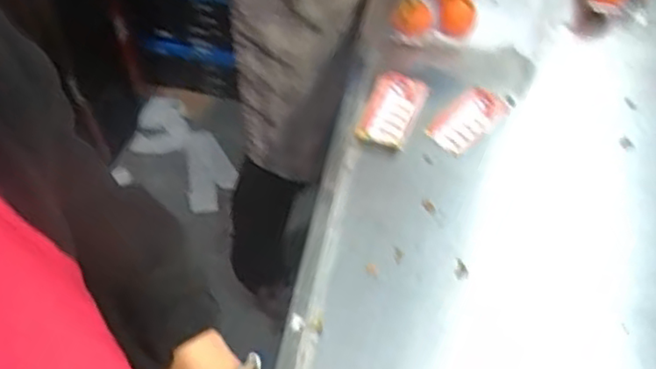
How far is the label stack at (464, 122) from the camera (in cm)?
75.2
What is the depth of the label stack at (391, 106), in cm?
74.4
